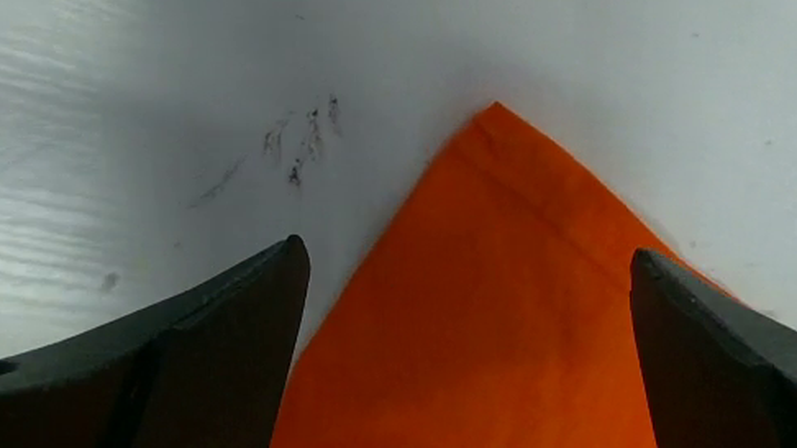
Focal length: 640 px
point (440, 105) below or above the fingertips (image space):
above
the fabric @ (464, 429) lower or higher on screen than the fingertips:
lower
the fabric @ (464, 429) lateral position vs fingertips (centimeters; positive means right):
-0.3
